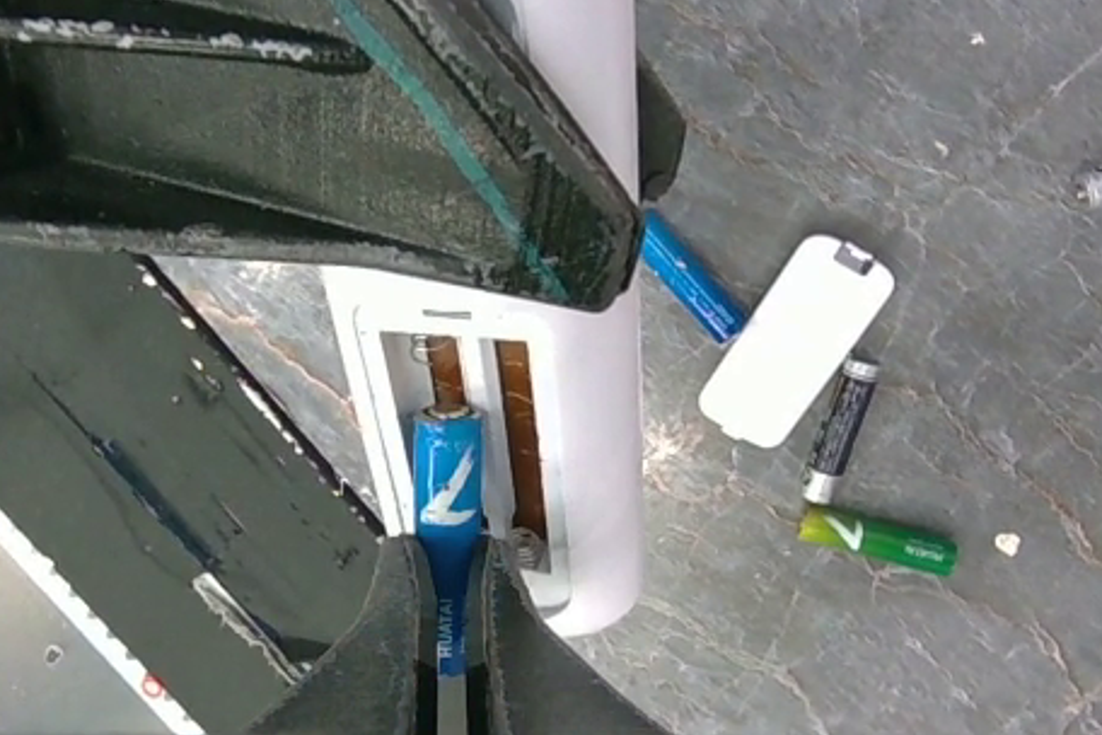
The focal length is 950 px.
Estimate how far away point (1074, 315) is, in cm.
24.4
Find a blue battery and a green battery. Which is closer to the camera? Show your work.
Blue battery: at (448, 433), depth ≈ 13.6 cm
Green battery: at (892, 542), depth ≈ 26.6 cm
Comparison: 13.6 < 26.6
Closer: blue battery
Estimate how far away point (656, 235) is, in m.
0.258
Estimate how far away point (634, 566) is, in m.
0.154
